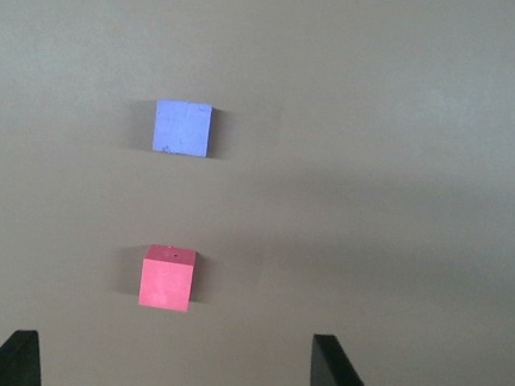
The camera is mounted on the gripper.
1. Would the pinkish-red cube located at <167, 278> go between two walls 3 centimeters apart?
no
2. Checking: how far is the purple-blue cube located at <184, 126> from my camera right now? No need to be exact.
about 52 centimeters
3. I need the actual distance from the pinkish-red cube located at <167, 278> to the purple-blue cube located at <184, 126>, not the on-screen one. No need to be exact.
about 18 centimeters
